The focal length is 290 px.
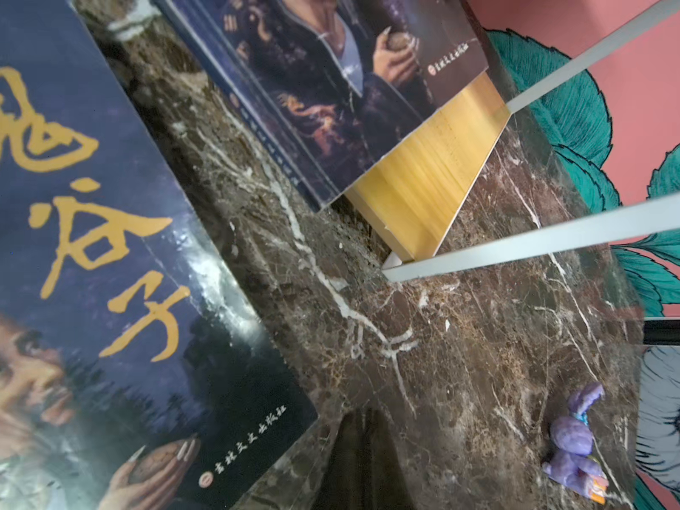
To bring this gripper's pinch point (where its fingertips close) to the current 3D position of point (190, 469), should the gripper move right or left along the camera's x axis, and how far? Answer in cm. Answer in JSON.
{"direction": "left", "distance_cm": 7.0}

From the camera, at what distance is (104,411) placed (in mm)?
115

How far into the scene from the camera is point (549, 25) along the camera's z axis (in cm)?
32.7

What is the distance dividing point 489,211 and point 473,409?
180mm

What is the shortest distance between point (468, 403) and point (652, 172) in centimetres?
40.0

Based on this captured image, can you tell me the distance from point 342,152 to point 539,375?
300 mm

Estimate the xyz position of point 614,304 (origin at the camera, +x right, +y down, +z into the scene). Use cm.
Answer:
(41.2, 6.9, 39.5)

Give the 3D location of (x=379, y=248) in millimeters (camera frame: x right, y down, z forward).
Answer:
(30, -4, 212)

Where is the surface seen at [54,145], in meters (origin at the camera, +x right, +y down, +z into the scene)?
(-0.113, -0.041, 0.124)

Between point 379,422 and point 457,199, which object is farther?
point 457,199

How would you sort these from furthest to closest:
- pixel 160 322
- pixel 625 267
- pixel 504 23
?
pixel 625 267 → pixel 504 23 → pixel 160 322

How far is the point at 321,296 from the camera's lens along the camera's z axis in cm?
18.3

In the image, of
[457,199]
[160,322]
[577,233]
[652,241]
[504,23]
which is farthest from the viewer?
[652,241]

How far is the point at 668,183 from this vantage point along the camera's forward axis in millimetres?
350

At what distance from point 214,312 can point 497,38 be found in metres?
0.448

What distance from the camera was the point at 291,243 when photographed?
0.591ft

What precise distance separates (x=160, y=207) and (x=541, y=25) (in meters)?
0.446

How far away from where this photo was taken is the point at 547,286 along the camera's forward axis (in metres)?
0.315

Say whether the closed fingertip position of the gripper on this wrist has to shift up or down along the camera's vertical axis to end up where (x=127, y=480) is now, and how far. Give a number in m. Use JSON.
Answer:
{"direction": "down", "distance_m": 0.028}

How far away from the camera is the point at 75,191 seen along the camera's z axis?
124 millimetres

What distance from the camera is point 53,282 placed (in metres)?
0.116

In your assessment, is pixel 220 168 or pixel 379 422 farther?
pixel 220 168

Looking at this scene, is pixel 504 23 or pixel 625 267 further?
pixel 625 267

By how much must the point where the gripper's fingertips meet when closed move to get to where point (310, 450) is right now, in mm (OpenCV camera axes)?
(-24, 51, 68)

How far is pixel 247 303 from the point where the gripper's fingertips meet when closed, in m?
0.078

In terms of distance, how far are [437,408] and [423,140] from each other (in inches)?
7.24

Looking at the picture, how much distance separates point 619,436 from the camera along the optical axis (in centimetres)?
33.3
